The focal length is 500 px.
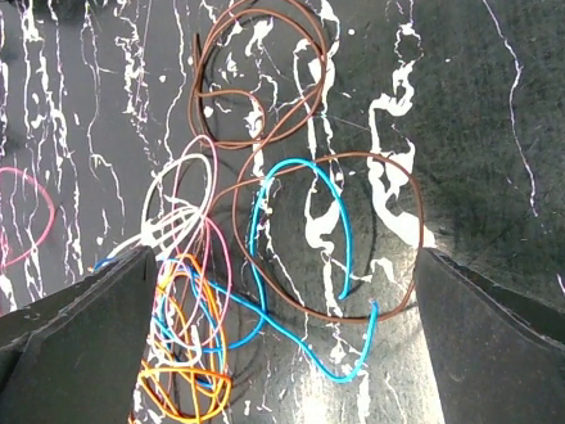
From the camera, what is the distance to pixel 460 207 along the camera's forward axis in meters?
0.202

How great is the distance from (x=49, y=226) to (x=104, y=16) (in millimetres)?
171

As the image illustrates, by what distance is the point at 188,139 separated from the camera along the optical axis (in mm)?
301

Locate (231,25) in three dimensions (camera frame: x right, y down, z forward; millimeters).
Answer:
(-28, -105, 278)

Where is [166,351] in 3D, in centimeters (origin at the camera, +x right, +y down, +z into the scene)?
(-7.2, 8.6, 31.5)

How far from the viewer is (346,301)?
23.6cm

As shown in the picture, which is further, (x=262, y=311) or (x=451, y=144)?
(x=262, y=311)

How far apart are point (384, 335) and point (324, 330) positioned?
3.2 cm

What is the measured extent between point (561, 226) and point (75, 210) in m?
0.326

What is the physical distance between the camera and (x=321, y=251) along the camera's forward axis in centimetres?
24.4

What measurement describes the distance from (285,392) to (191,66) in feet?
0.629

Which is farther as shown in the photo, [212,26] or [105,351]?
[212,26]

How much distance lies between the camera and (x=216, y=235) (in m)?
0.288

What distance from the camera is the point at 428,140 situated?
0.210 metres

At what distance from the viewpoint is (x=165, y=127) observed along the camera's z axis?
1.032 feet

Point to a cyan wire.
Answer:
(348,246)

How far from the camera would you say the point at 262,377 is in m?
0.268
